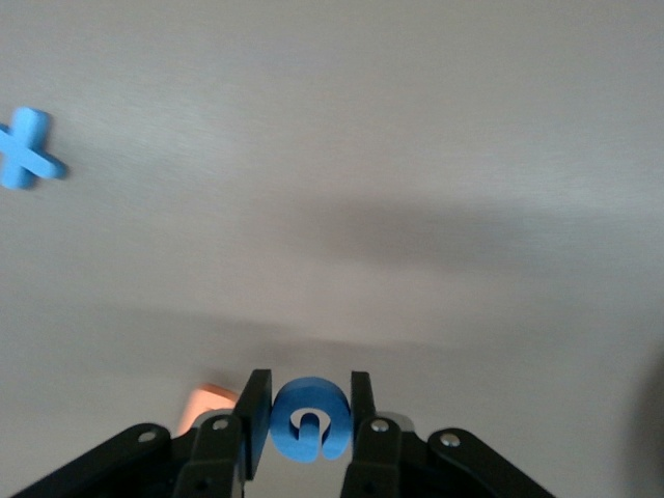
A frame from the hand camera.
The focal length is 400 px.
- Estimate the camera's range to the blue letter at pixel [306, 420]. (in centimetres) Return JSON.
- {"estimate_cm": 14.6}
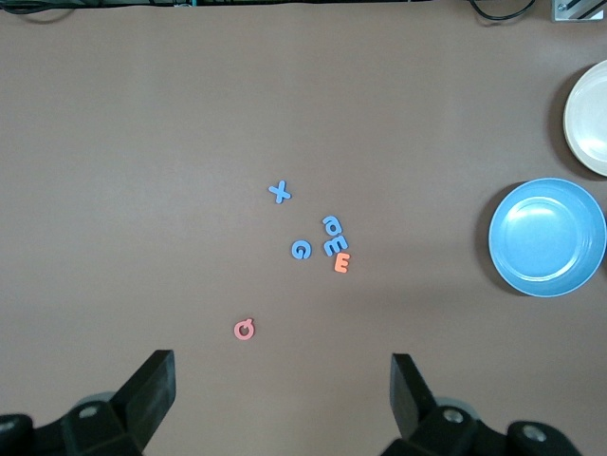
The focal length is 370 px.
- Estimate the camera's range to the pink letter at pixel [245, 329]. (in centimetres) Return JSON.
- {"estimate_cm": 62.6}
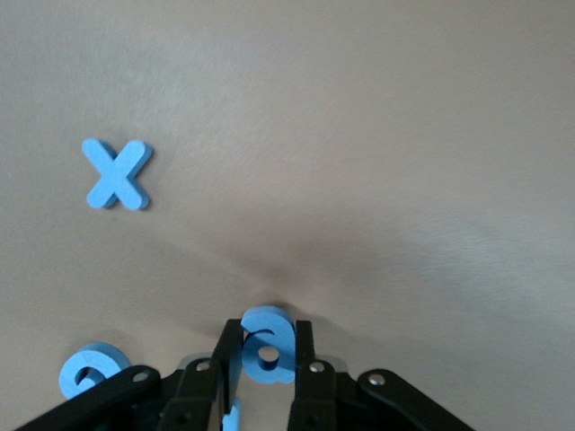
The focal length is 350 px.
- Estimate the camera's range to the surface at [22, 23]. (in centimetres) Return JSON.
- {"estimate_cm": 15.6}
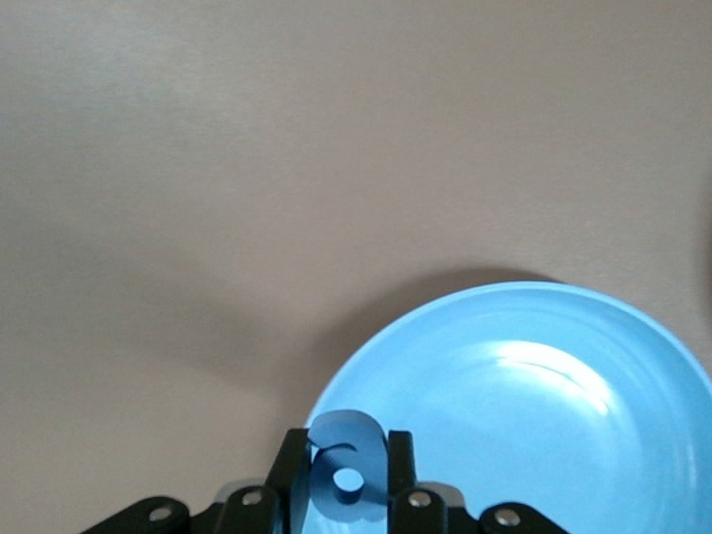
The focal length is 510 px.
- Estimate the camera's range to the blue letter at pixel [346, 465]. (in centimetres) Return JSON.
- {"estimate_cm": 14.4}
